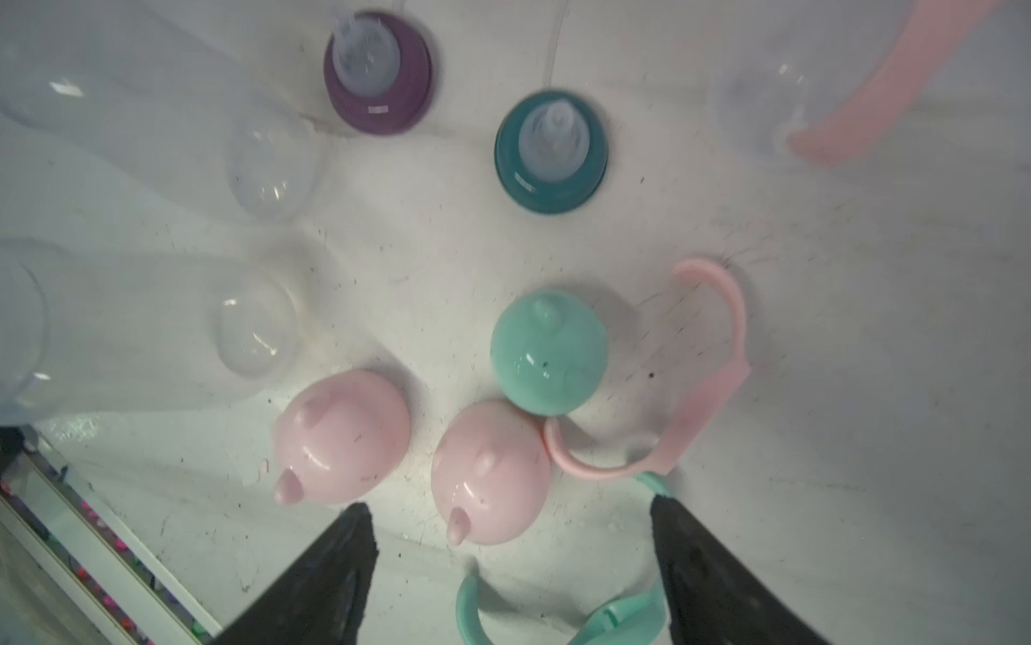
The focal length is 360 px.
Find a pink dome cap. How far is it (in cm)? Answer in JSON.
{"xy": [491, 472], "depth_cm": 17.7}
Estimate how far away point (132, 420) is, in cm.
23.9
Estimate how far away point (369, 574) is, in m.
0.096
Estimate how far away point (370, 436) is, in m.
0.190
